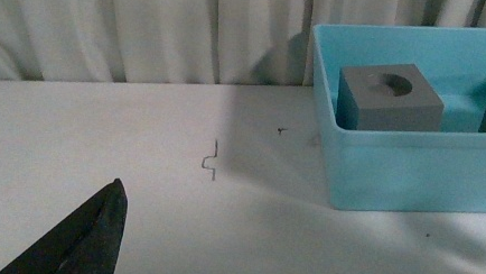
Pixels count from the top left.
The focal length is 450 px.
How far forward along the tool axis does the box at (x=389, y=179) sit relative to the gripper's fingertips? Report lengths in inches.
9.5 inches
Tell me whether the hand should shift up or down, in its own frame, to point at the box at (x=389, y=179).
down
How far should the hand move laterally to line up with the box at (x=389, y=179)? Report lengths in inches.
right 4.4 inches
